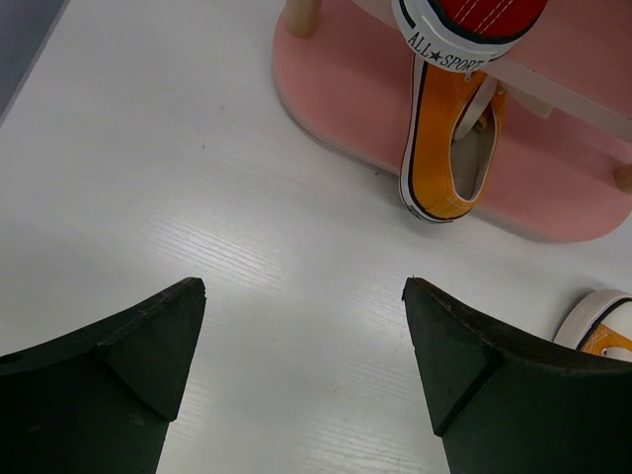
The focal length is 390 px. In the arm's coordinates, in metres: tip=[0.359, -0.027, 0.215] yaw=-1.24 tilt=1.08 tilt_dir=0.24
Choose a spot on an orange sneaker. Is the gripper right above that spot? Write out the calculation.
Orange sneaker: at (597, 328)
Spot straight below the gripper: (274, 300)
Error right in the picture ≈ 0.297 m
Error up in the picture ≈ -0.028 m
Picture right, in the arm's axes = (cos(yaw), sin(yaw)) = (cos(-1.24), sin(-1.24)) = (0.325, -0.946)
Picture up, in the arm's axes = (-sin(yaw), cos(yaw)) = (0.946, 0.325)
Move = error right · picture right + error up · picture up = 0.297 · (0.325, -0.946) + (-0.028) · (0.946, 0.325) = (0.070, -0.290) m
Target = tip + move = (0.359, -0.027) + (0.070, -0.290) = (0.429, -0.317) m
Length of the move = √(0.070² + (-0.290)²) = 0.298 m
Lined up (within 0.02 m)? 0.298 ≥ 0.02, so no
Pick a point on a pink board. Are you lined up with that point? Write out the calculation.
Pink board: at (343, 78)
Spot straight below the gripper: (274, 300)
Error right in the picture ≈ 0.057 m
Error up in the picture ≈ 0.199 m
Picture right, in the arm's axes = (cos(yaw), sin(yaw)) = (cos(-1.24), sin(-1.24)) = (0.325, -0.946)
Picture up, in the arm's axes = (-sin(yaw), cos(yaw)) = (0.946, 0.325)
Move = error right · picture right + error up · picture up = 0.057 · (0.325, -0.946) + 0.199 · (0.946, 0.325) = (0.207, 0.011) m
Target = tip + move = (0.359, -0.027) + (0.207, 0.011) = (0.566, -0.016) m
Length of the move = √(0.207² + 0.011²) = 0.207 m
Lined up (within 0.02 m)? 0.207 ≥ 0.02, so no
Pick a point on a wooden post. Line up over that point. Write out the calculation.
Wooden post: at (297, 19)
Spot straight below the gripper: (274, 300)
Error right in the picture ≈ 0.013 m
Error up in the picture ≈ 0.237 m
Picture right, in the arm's axes = (cos(yaw), sin(yaw)) = (cos(-1.24), sin(-1.24)) = (0.325, -0.946)
Picture up, in the arm's axes = (-sin(yaw), cos(yaw)) = (0.946, 0.325)
Move = error right · picture right + error up · picture up = 0.013 · (0.325, -0.946) + 0.237 · (0.946, 0.325) = (0.228, 0.065) m
Target = tip + move = (0.359, -0.027) + (0.228, 0.065) = (0.587, 0.038) m
Length of the move = √(0.228² + 0.065²) = 0.237 m
Already lined up (within 0.02 m)? 0.237 ≥ 0.02, so no
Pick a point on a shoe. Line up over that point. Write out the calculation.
Shoe: at (457, 118)
Spot straight below the gripper: (274, 300)
Error right in the picture ≈ 0.133 m
Error up in the picture ≈ 0.136 m
Picture right, in the arm's axes = (cos(yaw), sin(yaw)) = (cos(-1.24), sin(-1.24)) = (0.325, -0.946)
Picture up, in the arm's axes = (-sin(yaw), cos(yaw)) = (0.946, 0.325)
Move = error right · picture right + error up · picture up = 0.133 · (0.325, -0.946) + 0.136 · (0.946, 0.325) = (0.172, -0.082) m
Target = tip + move = (0.359, -0.027) + (0.172, -0.082) = (0.531, -0.109) m
Length of the move = √(0.172² + (-0.082)²) = 0.191 m
Already lined up (within 0.02 m)? 0.191 ≥ 0.02, so no
